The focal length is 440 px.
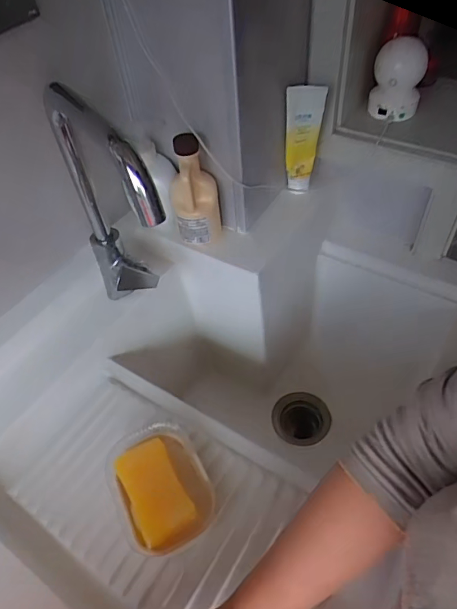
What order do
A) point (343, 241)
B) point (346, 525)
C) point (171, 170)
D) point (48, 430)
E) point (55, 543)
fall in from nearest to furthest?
point (346, 525) < point (55, 543) < point (48, 430) < point (171, 170) < point (343, 241)

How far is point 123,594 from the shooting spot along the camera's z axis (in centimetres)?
44.9

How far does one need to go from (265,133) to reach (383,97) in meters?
0.198

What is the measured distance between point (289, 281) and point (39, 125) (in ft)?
1.533

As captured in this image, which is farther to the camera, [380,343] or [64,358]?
[380,343]

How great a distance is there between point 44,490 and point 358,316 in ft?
1.924

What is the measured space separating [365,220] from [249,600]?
609 millimetres

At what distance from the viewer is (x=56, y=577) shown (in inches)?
18.38

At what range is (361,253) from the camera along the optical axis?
79.5cm

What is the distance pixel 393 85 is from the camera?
0.702 metres

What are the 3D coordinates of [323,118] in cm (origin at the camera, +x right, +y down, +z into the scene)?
(15.1, -29.7, 70.3)

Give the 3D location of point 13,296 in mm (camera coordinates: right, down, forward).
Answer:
(-306, -12, 627)

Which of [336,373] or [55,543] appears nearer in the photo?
[55,543]

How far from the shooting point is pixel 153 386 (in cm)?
62.0

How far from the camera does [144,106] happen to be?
24.09 inches

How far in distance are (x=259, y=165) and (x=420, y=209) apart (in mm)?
293

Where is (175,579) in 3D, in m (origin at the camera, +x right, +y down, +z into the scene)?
(-0.055, 0.284, 0.449)

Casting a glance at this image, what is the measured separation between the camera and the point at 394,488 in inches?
14.09

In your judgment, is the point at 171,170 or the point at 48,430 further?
the point at 171,170

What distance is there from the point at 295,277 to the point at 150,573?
0.519 meters

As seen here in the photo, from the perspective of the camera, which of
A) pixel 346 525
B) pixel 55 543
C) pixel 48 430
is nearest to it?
pixel 346 525

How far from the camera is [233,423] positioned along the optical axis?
0.844 meters

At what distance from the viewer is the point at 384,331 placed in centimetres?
81.9
